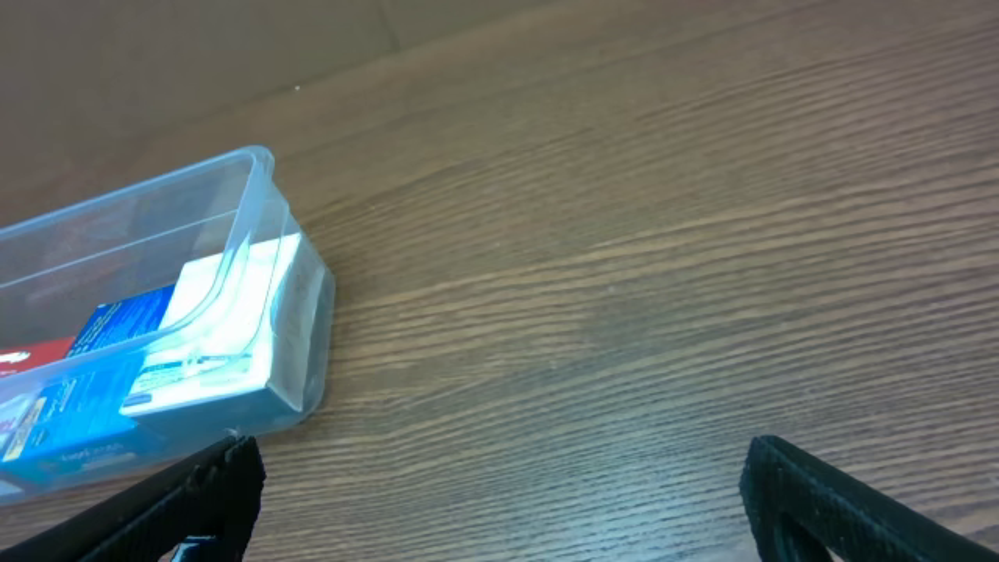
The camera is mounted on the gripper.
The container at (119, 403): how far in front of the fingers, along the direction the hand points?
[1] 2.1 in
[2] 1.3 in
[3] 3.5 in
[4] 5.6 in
4
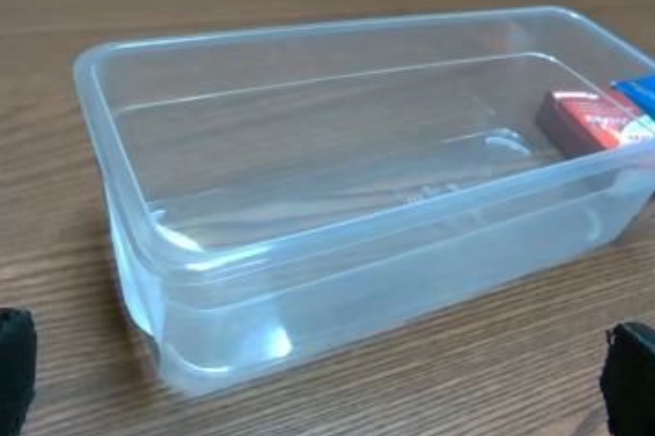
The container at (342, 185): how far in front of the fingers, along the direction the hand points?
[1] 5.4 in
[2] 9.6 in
2
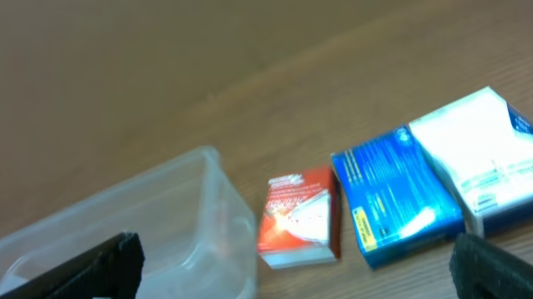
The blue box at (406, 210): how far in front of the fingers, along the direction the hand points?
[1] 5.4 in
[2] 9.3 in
1
